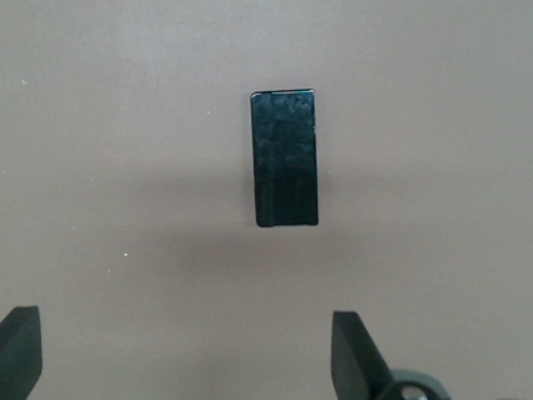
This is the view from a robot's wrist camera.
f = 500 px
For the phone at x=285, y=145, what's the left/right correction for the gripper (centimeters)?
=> The side-to-side move that centers the gripper on the phone at x=285, y=145 is 8.4cm to the right.
